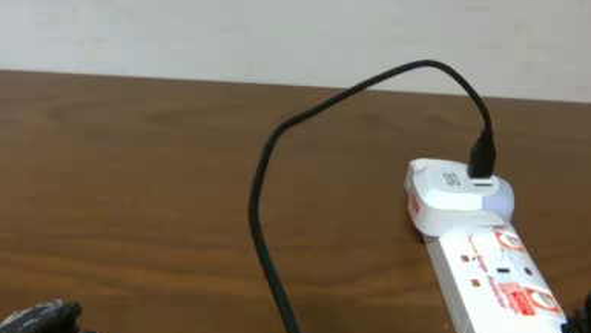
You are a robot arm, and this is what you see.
> What's the distance from my viewpoint to the spot at (224, 146)?
A. 164.0 centimetres
B. 302.9 centimetres
C. 48.0 centimetres
D. 88.8 centimetres
C
> What's the distance from my viewpoint to the spot at (571, 257)?
A. 79.1 centimetres
B. 36.7 centimetres
B
> What's the distance from my viewpoint to the spot at (191, 329)?
A. 29.7 centimetres
B. 13.6 centimetres
C. 65.2 centimetres
D. 142.8 centimetres
A
